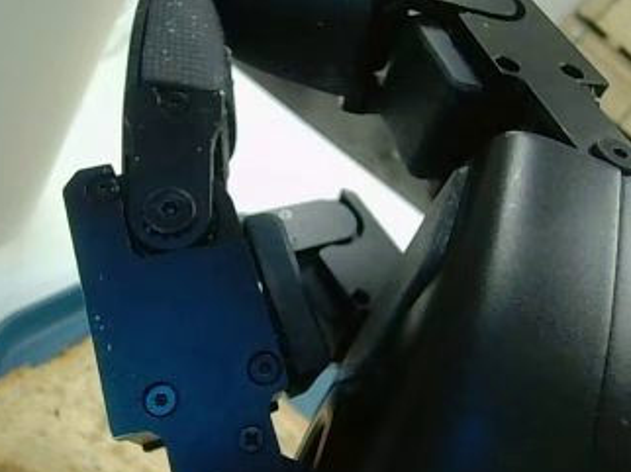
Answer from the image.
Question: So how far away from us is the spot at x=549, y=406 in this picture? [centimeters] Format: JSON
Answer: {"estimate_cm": 5.4}

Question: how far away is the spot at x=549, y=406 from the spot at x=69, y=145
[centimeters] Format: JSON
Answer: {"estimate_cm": 34.0}

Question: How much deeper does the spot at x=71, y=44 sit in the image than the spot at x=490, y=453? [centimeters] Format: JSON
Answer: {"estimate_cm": 15.1}

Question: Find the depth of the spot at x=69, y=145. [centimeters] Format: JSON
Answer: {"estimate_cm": 34.4}

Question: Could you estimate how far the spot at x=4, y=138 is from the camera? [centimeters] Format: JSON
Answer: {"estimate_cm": 21.4}

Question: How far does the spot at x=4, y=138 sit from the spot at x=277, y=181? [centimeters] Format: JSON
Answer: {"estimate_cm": 30.2}

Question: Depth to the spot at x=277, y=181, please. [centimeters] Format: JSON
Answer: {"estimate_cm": 50.5}

